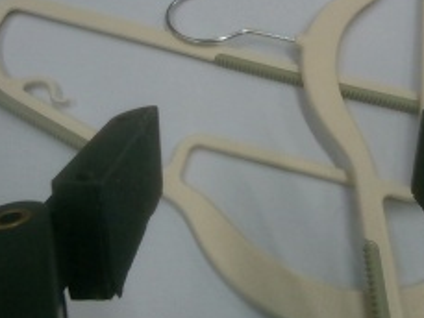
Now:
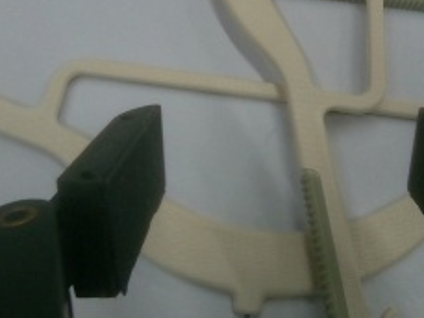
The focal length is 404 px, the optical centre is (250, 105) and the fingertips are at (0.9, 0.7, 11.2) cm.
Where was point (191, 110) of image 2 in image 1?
[280, 183]
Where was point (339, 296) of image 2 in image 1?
out of view
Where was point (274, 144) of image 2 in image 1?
[341, 219]
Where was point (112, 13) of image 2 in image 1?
[224, 102]
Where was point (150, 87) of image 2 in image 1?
[250, 162]
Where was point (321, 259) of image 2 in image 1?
[377, 313]
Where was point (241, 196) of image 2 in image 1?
[315, 256]
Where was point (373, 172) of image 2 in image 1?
[420, 251]
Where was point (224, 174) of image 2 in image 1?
[302, 237]
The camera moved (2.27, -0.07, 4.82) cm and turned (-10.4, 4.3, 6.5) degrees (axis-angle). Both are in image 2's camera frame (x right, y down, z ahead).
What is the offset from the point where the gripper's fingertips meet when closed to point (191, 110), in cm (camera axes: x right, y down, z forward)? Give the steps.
Same point in image 1: (280, 183)
Lens distortion: small
Without the rotation = (280, 183) rotated by (10.4, -4.3, -6.5) degrees = (254, 107)
Shift in x = 254 - 191 = 63 px
Pixels from centre = 254 - 250 = 4 px
Depth = (focal length * move right - pixels from centre * move ahead) / shift = (404 * 2.27 - 4 * 4.82) / 63 = (917.08 - 19.28) / 63 = 897.8 / 63 = 14.3 cm
Right of the camera = (x - centre x) * depth / focal length = (191 - 250) * 14.3 / 404 = -2.1 cm
Down from the camera = (y - centre y) * depth / focal length = (110 - 105) * 14.3 / 404 = 0.2 cm
Offset = (right, down, depth) - fingertips = (-2.1, 0.2, 14.3) - (0.9, 0.7, 11.2) = (-3.0, -0.5, 3.1) cm
Is that point where the fingertips would close? no
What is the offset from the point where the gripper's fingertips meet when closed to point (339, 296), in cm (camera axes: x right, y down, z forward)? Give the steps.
Same point in image 1: out of view, so can't triangulate
Depth ~ 12.1 cm
Right of the camera = (x - centre x) * depth / focal length = (339 - 250) * 12.1 / 404 = 2.7 cm
Down from the camera = (y - centre y) * depth / focal length = (296 - 105) * 12.1 / 404 = 5.7 cm
Offset = (right, down, depth) - fingertips = (2.7, 5.7, 12.1) - (0.9, 0.7, 11.2) = (1.8, 5.0, 0.9) cm
Is that point where the fingertips would close? no
